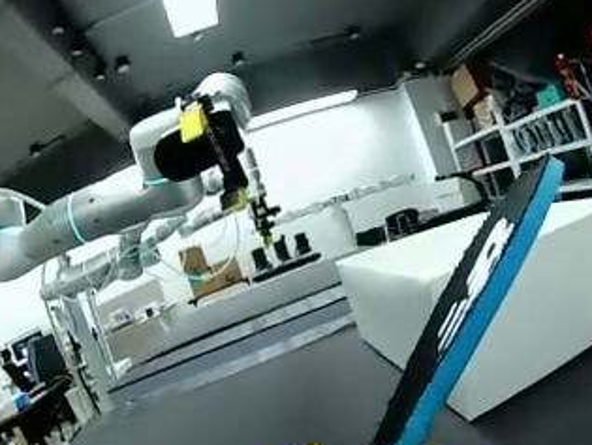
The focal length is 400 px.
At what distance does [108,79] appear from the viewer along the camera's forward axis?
12.510ft

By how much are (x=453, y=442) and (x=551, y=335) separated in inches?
5.67

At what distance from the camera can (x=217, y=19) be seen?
230.8 centimetres

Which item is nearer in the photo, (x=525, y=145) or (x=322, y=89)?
(x=525, y=145)

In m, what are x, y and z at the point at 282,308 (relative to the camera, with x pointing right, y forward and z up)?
(-0.048, 1.345, -0.296)

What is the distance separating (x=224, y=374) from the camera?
30.45 inches

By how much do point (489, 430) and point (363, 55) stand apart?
17.804 ft

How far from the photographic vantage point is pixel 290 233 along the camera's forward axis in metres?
4.50

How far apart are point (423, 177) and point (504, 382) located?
193.30 inches

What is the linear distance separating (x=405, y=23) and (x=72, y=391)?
5.38 meters

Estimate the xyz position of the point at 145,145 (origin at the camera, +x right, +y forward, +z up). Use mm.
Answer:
(-242, 598, 131)

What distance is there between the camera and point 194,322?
187.8 cm

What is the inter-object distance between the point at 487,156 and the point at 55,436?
6325 millimetres

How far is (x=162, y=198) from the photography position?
0.65 meters

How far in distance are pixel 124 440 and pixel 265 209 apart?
1.16 meters

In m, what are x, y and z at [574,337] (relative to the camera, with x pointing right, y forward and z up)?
(0.279, 0.314, -0.106)

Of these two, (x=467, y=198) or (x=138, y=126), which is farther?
(x=467, y=198)

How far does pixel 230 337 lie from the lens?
1188 millimetres

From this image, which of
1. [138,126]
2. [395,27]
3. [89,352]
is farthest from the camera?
[395,27]

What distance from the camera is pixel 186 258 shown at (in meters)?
4.42

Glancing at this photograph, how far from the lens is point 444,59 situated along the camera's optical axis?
4.73 metres

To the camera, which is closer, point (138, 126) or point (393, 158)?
point (138, 126)

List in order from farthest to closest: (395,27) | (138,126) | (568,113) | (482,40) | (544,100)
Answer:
(395,27), (482,40), (544,100), (568,113), (138,126)
